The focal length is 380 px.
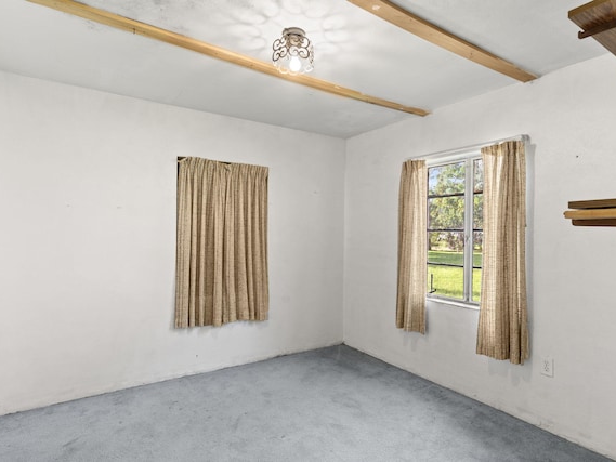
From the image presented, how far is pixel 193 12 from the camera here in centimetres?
202

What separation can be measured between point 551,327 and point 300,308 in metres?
2.48

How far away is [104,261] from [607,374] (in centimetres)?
381

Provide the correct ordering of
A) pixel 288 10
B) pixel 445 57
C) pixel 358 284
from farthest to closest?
pixel 358 284 > pixel 445 57 > pixel 288 10

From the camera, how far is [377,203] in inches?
168

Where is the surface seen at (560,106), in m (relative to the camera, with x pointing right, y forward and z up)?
(1.79, 2.73, 0.88)

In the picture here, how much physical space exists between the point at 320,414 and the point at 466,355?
1.38 meters

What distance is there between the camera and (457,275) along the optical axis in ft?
11.6

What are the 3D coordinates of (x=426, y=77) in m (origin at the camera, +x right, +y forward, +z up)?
(0.89, 2.87, 1.16)

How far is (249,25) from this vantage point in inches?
84.7

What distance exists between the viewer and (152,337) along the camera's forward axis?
3.44 meters

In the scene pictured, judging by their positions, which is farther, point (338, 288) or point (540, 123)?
point (338, 288)

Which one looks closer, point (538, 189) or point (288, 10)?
point (288, 10)

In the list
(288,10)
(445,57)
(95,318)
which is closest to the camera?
(288,10)

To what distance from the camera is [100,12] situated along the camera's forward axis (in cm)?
199

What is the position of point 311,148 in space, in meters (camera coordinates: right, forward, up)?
(0.04, 4.48, 0.98)

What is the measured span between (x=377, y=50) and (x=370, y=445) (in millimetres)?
2586

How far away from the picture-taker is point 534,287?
286 centimetres

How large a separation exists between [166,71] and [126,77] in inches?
14.3

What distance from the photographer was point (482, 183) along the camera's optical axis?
3371 mm

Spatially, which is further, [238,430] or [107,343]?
[107,343]

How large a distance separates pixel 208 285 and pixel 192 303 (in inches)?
9.7

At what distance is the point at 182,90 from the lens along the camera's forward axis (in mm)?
3143
